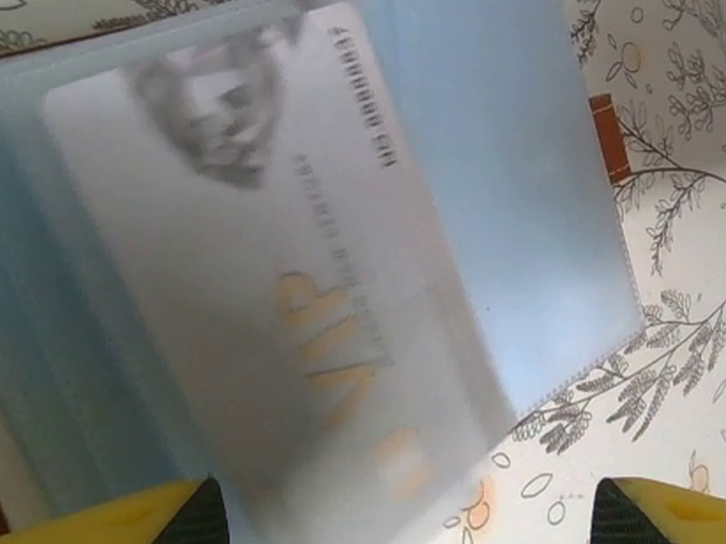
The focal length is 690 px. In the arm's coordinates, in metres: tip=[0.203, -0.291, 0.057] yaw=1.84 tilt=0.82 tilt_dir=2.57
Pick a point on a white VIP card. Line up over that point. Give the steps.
White VIP card: at (251, 182)
Going straight down, the gripper lands at: (327, 480)
Gap right in the image: about -0.013 m
Gap up in the image: about 0.047 m
Image right, in the arm's axes = (cos(yaw), sin(yaw)) = (cos(1.84), sin(1.84)) = (-0.266, 0.964)
Image up, in the arm's axes = (-sin(yaw), cos(yaw)) = (-0.964, -0.266)
Move = gap right * image right + gap up * image up = -0.013 * (-0.266, 0.964) + 0.047 * (-0.964, -0.266) = (-0.042, -0.025) m
Target = tip + move = (0.203, -0.291) + (-0.042, -0.025) = (0.161, -0.316) m
Distance to move = sqrt((-0.042)^2 + (-0.025)^2) = 0.049 m
Lined up to begin with (within 0.02 m)? 0.049 >= 0.02, so no
